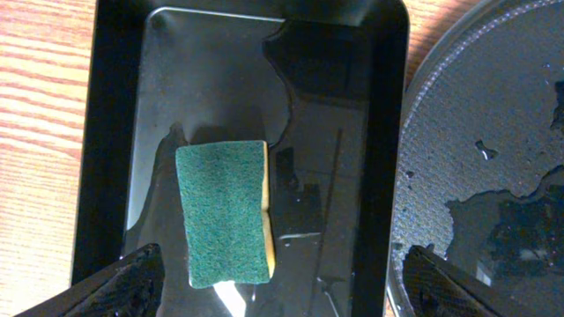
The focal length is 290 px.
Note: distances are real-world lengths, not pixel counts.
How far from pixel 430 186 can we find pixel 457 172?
0.025 metres

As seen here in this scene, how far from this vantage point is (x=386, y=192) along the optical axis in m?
0.185

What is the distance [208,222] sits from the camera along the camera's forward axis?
17.4 centimetres

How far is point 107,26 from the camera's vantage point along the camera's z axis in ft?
0.577

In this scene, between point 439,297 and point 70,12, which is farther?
point 70,12

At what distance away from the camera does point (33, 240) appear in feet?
0.670

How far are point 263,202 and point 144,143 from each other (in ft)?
0.335

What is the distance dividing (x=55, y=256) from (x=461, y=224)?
0.304m

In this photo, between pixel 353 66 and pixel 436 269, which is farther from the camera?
pixel 353 66

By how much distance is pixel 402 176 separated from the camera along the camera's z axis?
0.715 ft

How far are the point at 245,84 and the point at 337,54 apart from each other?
0.073m

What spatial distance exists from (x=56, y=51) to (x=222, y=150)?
0.151 metres

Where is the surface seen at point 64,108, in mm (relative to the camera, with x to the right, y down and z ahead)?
(-160, -37, 207)

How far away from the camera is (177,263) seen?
0.208 meters

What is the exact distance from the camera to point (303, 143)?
0.702 ft

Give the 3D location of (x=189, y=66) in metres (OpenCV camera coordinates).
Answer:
(-0.070, -0.068, 0.211)

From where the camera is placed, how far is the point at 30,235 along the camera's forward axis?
20.4 cm

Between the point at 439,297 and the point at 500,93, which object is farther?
the point at 500,93

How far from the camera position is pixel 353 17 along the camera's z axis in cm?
21.0

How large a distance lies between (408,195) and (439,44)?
11.3cm

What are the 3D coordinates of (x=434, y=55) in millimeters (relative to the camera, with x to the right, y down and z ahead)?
(110, -76, 208)
